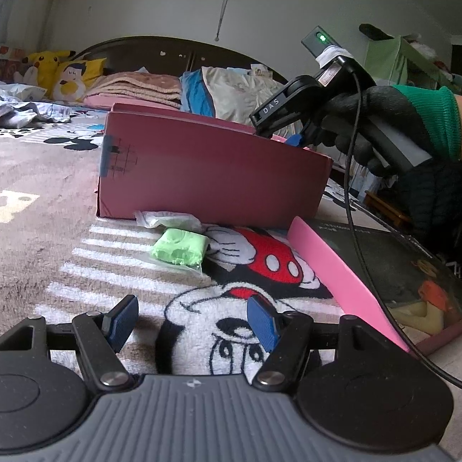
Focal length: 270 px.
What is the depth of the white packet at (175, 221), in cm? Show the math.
Physical size ≈ 6.2 cm
Edge pixels: (135, 217), (201, 224)
Size in the image = √((201 - 135)² + (224 - 217)²) = 66 px
Distance from the camera = focal length · physical size / size in the image = 270 · 6.2 / 66 = 25.4 cm
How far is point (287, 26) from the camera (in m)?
1.39
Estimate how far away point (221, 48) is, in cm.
147.4
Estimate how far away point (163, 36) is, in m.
1.44
